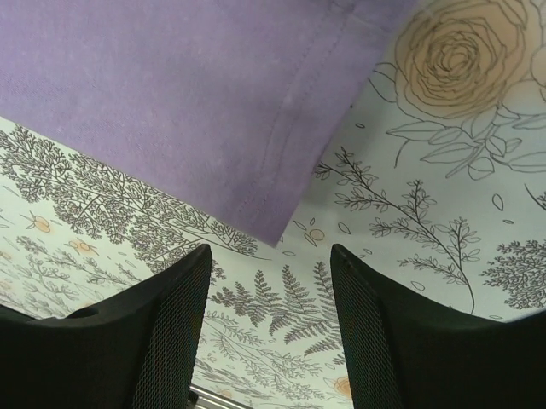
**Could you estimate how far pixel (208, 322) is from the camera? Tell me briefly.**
The z-distance from the camera to pixel (208, 322) is 24.5 cm.

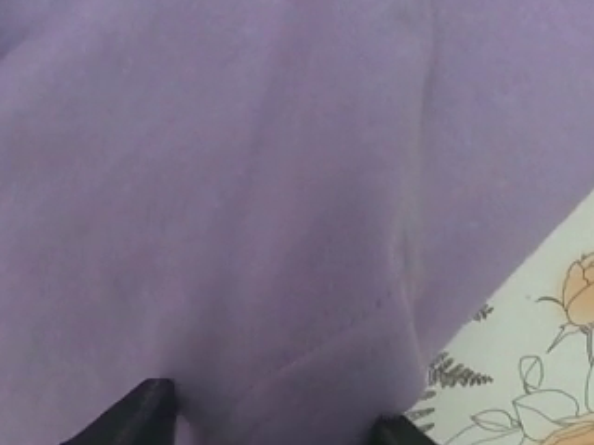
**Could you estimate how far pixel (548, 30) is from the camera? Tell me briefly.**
The z-distance from the camera to pixel (548, 30) is 14.2 cm.

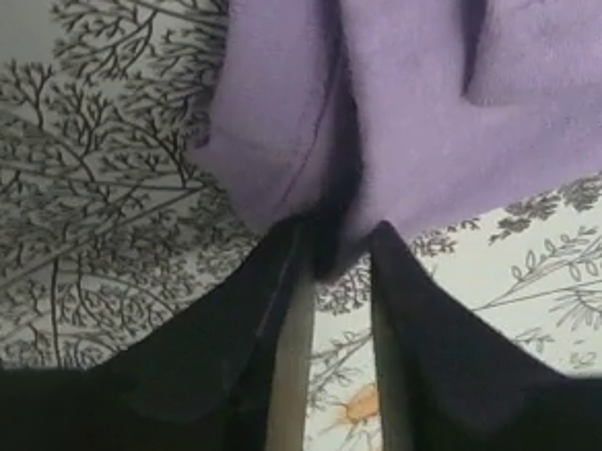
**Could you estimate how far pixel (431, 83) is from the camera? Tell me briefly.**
The z-distance from the camera to pixel (431, 83) is 12.2 cm.

